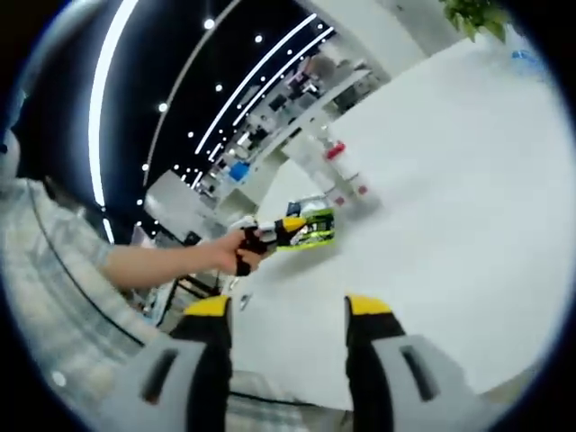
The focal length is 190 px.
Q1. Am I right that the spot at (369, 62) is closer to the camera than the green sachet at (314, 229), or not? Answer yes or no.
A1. No.

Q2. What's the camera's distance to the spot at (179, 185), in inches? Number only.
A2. 170.1

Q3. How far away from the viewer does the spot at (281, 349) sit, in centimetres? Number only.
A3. 26.3

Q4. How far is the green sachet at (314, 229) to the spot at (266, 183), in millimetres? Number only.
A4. 2688

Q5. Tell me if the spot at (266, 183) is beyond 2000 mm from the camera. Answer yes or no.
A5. Yes.

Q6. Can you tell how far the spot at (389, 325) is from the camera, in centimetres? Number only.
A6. 6.5

